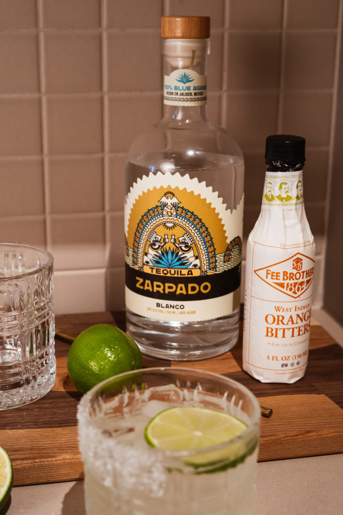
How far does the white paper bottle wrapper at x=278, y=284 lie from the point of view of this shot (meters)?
About 0.592 meters from the camera.
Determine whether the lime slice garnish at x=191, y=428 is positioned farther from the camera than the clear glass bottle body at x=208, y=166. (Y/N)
N
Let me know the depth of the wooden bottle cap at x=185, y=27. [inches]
About 23.2 inches.
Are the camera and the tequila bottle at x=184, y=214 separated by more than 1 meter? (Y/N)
N
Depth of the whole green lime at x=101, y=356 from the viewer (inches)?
About 22.9 inches from the camera.
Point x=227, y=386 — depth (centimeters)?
Around 47.0 centimeters.
